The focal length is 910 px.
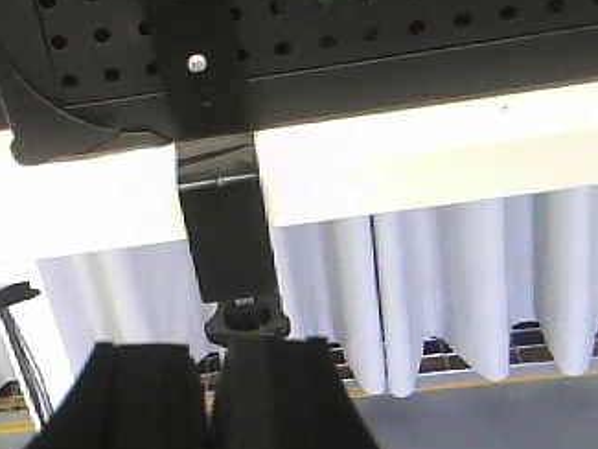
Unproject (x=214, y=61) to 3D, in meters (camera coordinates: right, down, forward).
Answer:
(-0.031, -0.060, 0.330)

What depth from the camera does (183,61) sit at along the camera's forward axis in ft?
1.081

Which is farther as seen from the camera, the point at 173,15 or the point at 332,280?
the point at 332,280

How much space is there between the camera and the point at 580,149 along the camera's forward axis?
0.337 metres

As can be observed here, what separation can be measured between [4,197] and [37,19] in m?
0.070

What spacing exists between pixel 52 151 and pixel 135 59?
5.3cm

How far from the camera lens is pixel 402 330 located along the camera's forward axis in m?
1.311

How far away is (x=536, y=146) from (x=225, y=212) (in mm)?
114

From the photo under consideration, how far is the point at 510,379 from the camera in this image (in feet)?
4.595

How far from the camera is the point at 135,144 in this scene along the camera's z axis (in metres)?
0.352

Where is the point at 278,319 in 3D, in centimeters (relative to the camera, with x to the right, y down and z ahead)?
(-0.9, 4.0, 38.2)

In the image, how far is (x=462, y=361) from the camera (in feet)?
4.599

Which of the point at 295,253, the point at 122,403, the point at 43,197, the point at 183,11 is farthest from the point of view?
the point at 295,253

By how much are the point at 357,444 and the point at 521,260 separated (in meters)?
1.272

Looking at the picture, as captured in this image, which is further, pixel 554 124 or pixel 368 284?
pixel 368 284

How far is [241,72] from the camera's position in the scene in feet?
1.099

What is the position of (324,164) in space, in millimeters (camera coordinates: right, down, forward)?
(9, -22, 337)

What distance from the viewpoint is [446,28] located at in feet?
1.092

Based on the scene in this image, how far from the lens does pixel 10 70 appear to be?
0.328 m

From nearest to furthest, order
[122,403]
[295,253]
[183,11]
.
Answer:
[122,403] < [183,11] < [295,253]

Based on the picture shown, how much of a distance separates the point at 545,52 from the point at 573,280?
989mm

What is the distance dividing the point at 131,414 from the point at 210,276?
0.253 meters

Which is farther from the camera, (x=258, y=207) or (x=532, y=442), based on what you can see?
(x=532, y=442)
